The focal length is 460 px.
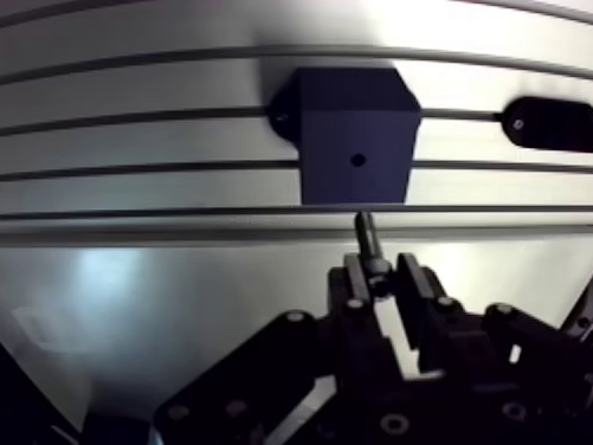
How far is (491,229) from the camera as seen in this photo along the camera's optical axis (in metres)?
0.43

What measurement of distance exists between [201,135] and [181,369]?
35.7 centimetres

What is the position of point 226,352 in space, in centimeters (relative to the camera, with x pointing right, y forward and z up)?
(-8.7, 54.8, -16.2)

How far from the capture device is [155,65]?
31.4 centimetres

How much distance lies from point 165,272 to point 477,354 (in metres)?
0.39

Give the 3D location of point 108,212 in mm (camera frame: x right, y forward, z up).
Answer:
(-181, 412, 10)

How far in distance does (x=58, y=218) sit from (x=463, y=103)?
15.35 inches

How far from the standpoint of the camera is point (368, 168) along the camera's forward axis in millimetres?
298

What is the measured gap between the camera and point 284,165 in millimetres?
382

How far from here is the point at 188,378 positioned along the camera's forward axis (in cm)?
59.1

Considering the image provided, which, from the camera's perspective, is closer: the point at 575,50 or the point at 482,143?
the point at 575,50

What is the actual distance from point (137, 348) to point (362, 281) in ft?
1.55

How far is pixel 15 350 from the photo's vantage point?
55.7 centimetres

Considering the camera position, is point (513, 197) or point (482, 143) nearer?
point (482, 143)

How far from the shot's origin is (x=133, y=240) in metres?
0.42

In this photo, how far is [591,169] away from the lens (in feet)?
1.26

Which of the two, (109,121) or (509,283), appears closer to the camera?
(109,121)

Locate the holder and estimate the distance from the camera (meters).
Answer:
(552, 124), 0.325 meters
